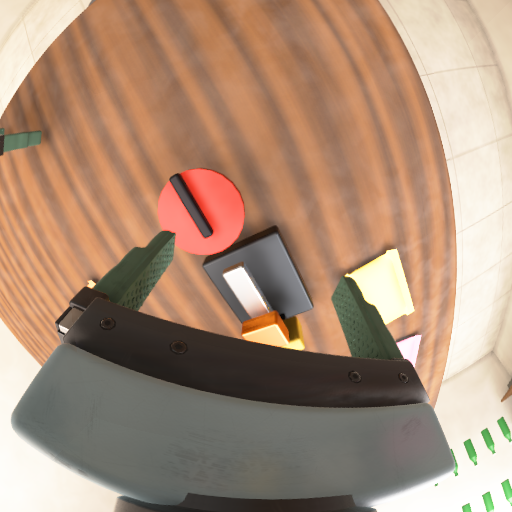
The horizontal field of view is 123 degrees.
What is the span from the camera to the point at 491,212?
3.188 feet

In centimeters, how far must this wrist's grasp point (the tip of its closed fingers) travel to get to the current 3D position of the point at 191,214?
8.1

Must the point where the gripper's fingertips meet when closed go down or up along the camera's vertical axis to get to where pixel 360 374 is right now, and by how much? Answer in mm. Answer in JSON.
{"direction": "down", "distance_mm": 28}

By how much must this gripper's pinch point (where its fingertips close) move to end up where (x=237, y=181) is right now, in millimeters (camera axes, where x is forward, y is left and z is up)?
(103, 22, 90)

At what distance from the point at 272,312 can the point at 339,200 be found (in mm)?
147

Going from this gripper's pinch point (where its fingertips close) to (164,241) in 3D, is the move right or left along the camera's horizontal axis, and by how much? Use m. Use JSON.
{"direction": "left", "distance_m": 0.054}

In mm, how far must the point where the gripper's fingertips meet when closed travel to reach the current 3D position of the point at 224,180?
84

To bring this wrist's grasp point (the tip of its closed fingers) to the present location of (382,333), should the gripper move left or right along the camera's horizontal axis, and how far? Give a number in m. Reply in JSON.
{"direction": "right", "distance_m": 0.061}

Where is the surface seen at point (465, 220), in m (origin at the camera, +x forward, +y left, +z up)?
(1.016, -1.234, 0.209)

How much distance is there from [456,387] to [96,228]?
3.040 m

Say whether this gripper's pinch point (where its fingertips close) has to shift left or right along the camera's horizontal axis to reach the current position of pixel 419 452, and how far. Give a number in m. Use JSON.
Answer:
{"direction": "right", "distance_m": 0.041}

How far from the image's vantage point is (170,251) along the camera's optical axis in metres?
0.138

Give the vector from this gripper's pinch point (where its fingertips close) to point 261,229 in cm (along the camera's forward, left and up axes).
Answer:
(12.8, -0.5, 3.9)

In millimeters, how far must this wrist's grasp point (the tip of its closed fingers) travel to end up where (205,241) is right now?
81

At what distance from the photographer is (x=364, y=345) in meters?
0.105

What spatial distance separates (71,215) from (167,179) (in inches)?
6.84

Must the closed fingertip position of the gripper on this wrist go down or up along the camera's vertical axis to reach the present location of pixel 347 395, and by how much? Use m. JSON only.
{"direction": "down", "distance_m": 0.030}

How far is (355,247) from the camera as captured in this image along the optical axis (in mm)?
286

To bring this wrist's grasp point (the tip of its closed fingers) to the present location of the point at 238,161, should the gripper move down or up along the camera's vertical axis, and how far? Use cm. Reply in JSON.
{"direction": "up", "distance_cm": 11.0}

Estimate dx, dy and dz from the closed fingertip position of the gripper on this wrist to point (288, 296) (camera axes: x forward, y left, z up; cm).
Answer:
(13.9, -3.9, -4.3)
